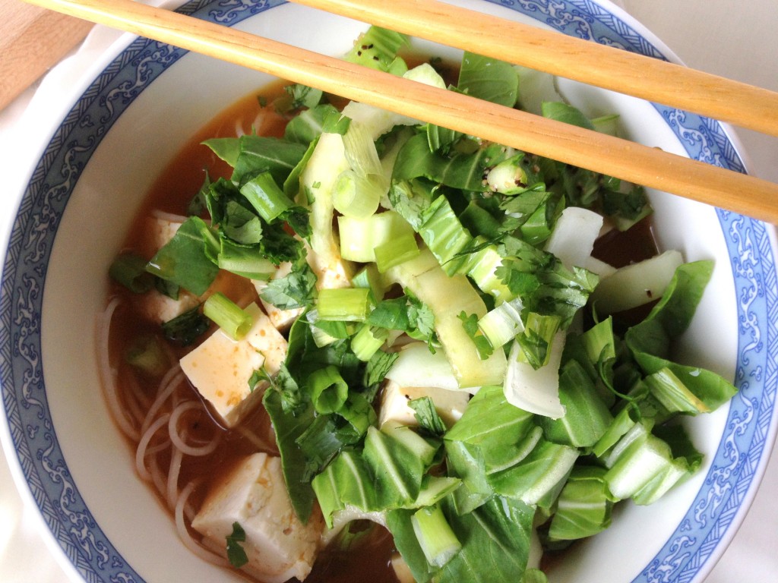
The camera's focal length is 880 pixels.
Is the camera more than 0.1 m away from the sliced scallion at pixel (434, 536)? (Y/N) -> Y.
